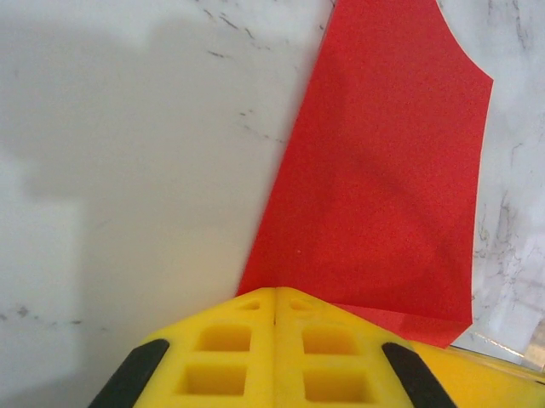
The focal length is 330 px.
the red paper at (x=366, y=227) distance to camera - 11 cm.
TCP correction for the red paper at (x=366, y=227) - Right 3 cm, up 1 cm.
